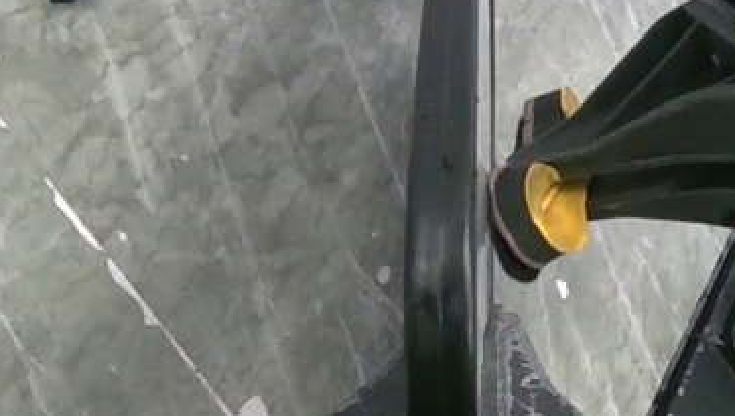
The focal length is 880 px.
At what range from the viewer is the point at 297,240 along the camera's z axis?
1.004ft

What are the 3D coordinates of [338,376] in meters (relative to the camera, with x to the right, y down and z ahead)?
(-0.009, 0.055, 0.293)

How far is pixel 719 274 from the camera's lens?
0.501 m

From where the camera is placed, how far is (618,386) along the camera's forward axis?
1.273 feet

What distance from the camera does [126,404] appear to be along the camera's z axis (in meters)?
0.245

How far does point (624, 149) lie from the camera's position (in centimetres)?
24.7

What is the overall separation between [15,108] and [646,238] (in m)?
0.320

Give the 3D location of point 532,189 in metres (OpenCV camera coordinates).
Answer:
(0.051, -0.005, 0.263)

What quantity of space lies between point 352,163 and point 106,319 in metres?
0.117

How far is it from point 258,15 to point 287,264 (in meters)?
0.100

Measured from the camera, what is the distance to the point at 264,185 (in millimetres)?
306

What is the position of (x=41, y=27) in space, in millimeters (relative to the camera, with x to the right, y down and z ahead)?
(-94, -53, 277)

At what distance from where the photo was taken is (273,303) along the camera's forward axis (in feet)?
0.948

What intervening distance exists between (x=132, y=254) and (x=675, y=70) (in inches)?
6.59

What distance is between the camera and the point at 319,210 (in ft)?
1.044

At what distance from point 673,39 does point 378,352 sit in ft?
0.475

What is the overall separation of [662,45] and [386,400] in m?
0.207

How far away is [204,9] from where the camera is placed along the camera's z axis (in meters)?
0.321
